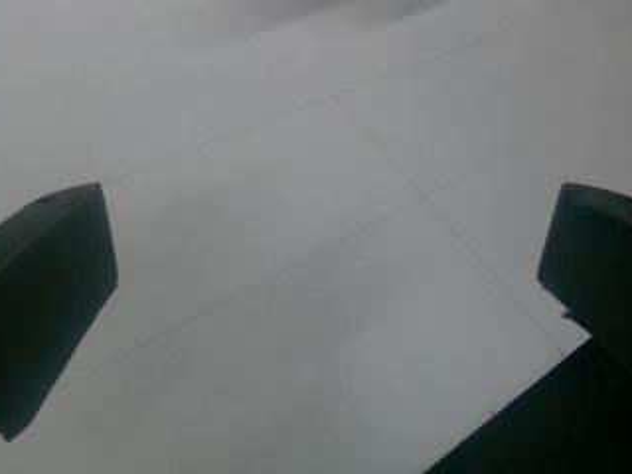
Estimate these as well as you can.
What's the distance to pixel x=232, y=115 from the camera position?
About 0.265 m

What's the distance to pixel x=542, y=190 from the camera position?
About 0.265 m

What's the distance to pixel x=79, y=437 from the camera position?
About 0.167 m

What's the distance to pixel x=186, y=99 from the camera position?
About 0.267 m

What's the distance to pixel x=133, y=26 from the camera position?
About 0.297 m

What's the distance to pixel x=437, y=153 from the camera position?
About 0.270 m

